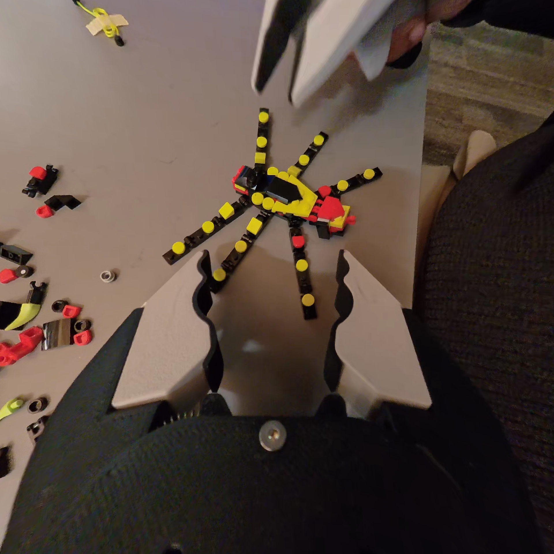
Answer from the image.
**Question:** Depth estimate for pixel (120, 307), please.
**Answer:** around 15 centimetres

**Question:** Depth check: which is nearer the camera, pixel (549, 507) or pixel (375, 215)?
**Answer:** pixel (549, 507)

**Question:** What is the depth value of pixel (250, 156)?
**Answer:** around 19 centimetres

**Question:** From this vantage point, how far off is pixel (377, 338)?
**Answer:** around 8 centimetres

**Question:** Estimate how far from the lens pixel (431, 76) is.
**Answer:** around 129 centimetres

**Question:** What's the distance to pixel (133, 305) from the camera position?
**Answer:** around 15 centimetres

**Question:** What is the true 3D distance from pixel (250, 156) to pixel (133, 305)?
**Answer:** around 14 centimetres

